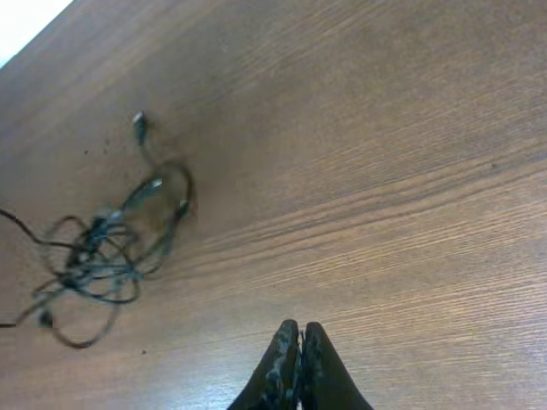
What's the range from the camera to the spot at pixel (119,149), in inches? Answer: 18.8
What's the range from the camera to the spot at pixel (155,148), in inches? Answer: 17.5
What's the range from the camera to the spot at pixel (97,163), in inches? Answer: 19.7
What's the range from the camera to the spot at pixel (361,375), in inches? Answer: 12.3
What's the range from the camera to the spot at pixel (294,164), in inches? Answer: 13.7
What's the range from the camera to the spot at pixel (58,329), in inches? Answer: 21.3
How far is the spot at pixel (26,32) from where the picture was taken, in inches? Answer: 22.5
